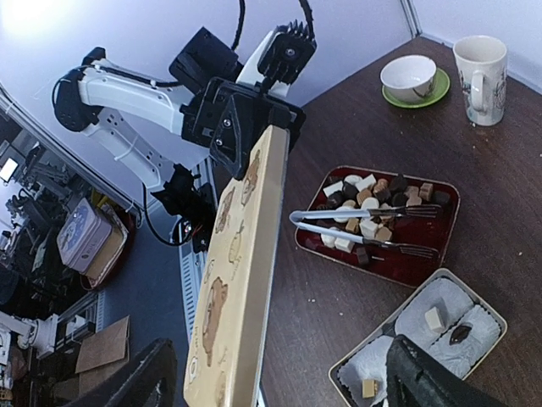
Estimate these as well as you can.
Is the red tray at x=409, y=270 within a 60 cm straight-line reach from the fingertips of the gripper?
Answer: Yes
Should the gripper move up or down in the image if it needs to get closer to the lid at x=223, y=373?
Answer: Down
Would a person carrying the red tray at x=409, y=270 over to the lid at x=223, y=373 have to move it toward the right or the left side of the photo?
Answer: Left
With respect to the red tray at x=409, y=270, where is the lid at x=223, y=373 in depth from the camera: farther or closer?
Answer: Closer
